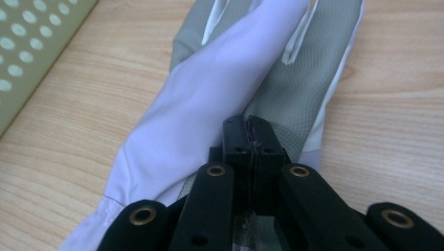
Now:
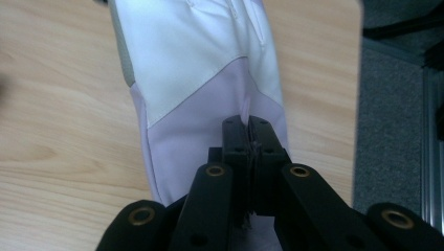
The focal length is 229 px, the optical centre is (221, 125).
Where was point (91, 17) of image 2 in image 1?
out of view
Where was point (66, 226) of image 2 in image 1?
out of view
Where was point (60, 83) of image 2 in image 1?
[403, 10]
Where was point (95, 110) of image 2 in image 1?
out of view
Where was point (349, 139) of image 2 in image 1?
out of view
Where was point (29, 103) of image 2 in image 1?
[378, 34]
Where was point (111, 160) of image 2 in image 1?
out of view
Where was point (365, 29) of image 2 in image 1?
out of view
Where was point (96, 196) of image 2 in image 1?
out of view
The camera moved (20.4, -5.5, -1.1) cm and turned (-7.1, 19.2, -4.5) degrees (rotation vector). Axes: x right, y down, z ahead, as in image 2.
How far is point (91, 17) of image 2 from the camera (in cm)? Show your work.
In image 1: out of view, so can't triangulate
Depth by eye ≈ 20.8 cm
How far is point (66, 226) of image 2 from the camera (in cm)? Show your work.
In image 1: out of view, so can't triangulate
Depth by eye ≈ 15.2 cm
